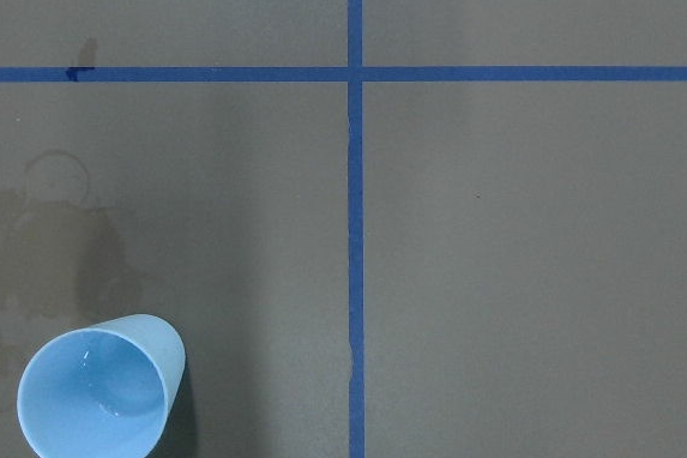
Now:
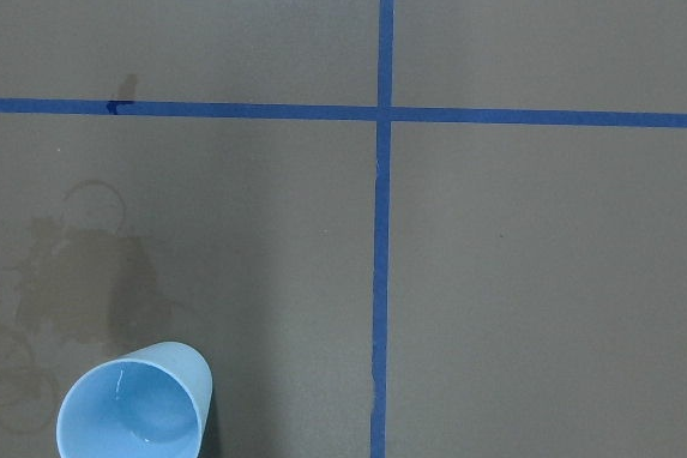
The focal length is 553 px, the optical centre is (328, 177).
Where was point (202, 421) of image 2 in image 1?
[169, 392]
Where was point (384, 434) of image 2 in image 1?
[363, 402]
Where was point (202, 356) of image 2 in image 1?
[173, 328]
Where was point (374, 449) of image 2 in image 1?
[353, 417]
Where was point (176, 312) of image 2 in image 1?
[146, 284]
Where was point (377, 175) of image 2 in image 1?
[349, 138]
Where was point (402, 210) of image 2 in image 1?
[376, 173]
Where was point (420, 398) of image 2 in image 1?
[399, 365]
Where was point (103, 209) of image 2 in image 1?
[67, 180]
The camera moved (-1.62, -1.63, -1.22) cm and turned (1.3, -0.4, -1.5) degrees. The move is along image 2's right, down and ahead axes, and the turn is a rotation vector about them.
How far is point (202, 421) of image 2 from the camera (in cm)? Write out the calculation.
Match in image 1: (169, 392)
Lens distortion: small
Corrected for the turn = (169, 392) rotated by (-1.3, 0.4, 1.5) degrees = (166, 402)
Parallax in x = 166 - 202 = -36 px
Pixels from centre = 166 - 328 = -162 px
Depth = (focal length * move right - pixels from centre * move ahead) / parallax = (553 * (-1.62) - (-162) * (-1.22)) / (-36) = (-895.86 - 197.64) / (-36) = -1093.5 / (-36) = 30.4 cm
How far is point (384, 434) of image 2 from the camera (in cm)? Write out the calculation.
Match in image 1: (363, 402)
Lens distortion: small
Corrected for the turn = (363, 402) rotated by (-1.3, 0.4, 1.5) degrees = (361, 418)
Parallax in x = 361 - 384 = -23 px
Pixels from centre = 361 - 328 = 33 px
Depth = (focal length * move right - pixels from centre * move ahead) / parallax = (553 * (-1.62) - 33 * (-1.22)) / (-23) = (-895.86 - (-40.26)) / (-23) = -855.6 / (-23) = 37.2 cm
